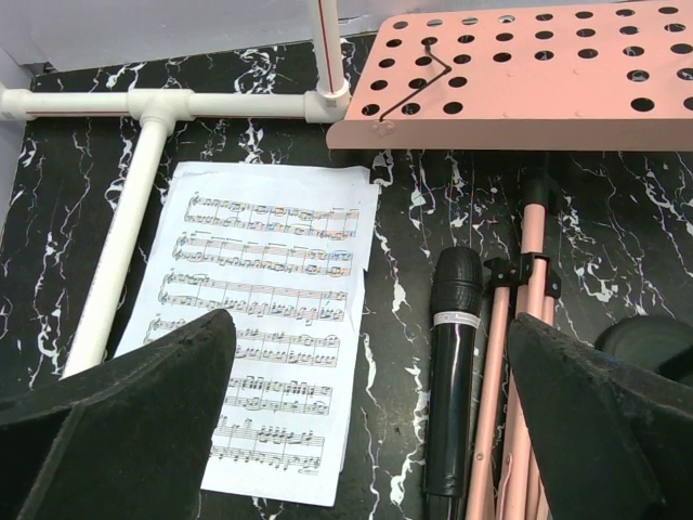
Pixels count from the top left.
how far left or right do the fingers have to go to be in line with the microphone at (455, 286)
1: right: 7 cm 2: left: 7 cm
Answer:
1
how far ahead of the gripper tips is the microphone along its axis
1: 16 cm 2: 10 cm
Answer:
1
